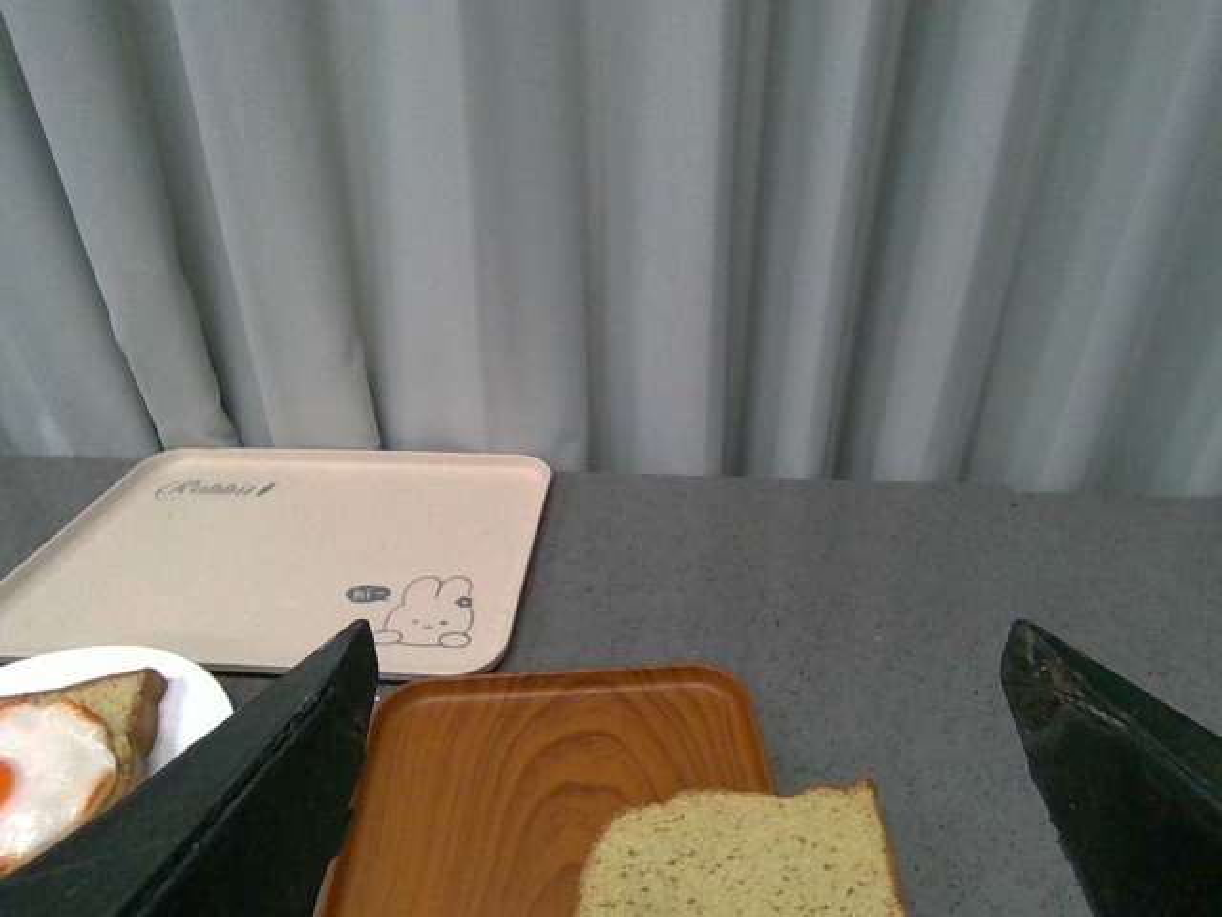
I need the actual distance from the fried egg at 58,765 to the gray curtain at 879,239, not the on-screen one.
634 mm
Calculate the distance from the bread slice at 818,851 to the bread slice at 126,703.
345 mm
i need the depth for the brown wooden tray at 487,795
403 mm
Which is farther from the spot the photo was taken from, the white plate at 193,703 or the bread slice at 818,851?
the white plate
